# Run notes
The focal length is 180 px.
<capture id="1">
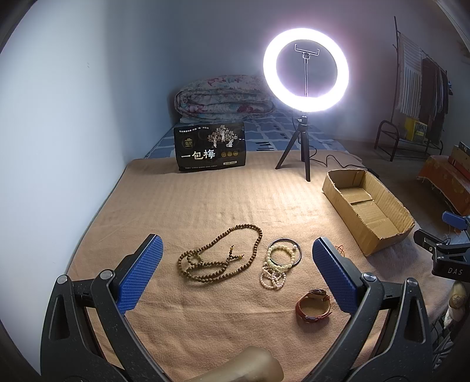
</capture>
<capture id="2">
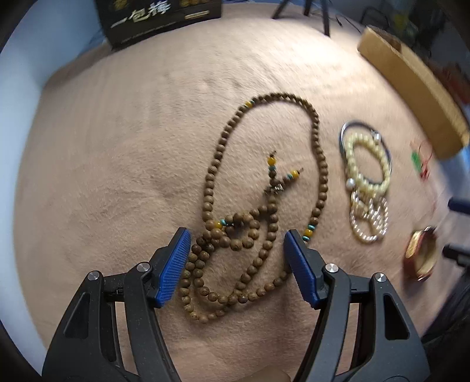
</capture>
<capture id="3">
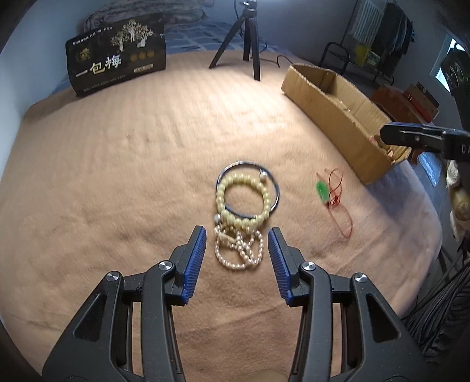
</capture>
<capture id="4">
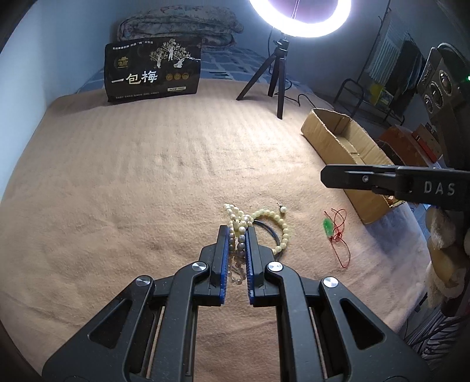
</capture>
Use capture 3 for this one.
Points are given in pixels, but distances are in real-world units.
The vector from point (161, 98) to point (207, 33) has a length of 0.759 m.
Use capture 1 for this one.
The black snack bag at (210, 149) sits 0.586 m from the camera.
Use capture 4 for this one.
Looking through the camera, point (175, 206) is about 0.212 m away.
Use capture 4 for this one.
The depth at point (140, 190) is 0.215 m.
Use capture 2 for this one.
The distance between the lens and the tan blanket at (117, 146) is 0.143 m.
